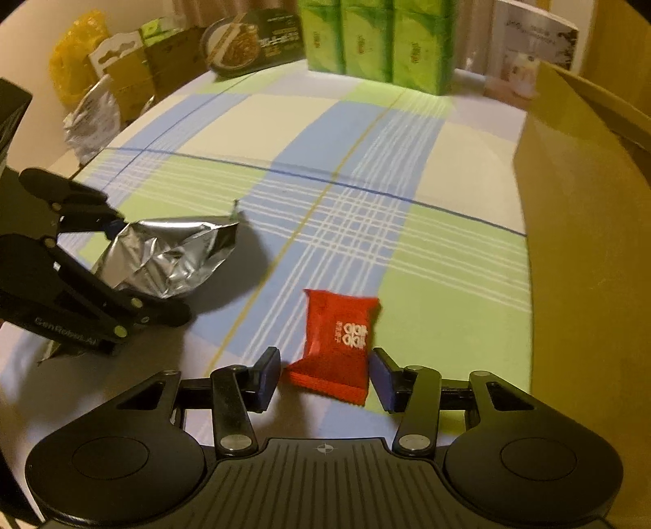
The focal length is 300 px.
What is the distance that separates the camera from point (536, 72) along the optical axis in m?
0.293

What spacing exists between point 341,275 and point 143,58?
1.176m

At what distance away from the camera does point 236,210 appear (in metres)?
0.257

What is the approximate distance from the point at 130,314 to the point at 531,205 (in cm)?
30.0

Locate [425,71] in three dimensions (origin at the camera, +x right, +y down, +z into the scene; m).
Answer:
(0.150, -0.308, 0.352)

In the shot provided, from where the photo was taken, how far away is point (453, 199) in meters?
0.247

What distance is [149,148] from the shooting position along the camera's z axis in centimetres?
34.9

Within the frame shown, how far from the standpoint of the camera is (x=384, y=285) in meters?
0.204

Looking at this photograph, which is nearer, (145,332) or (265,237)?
(145,332)

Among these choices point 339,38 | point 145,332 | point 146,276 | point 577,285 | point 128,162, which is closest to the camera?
point 577,285

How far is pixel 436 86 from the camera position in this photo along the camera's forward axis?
363 millimetres

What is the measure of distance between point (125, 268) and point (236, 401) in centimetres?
14.5

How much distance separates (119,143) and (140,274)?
37.4cm

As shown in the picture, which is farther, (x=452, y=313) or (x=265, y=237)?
(x=265, y=237)

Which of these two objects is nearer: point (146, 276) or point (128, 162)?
point (146, 276)

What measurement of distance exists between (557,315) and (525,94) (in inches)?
16.25

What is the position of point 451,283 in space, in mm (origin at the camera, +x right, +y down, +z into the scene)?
(90, 1, 201)

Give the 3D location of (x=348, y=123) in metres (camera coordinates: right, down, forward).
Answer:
(0.029, -0.187, 0.328)

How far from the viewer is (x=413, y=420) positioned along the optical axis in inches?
2.61

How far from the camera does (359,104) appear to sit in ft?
1.175

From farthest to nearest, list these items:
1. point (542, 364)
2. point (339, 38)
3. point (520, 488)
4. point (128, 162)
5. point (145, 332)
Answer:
point (339, 38) > point (128, 162) > point (145, 332) > point (542, 364) > point (520, 488)

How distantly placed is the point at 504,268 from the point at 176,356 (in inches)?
9.62

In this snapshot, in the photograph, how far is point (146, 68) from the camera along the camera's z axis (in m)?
0.774
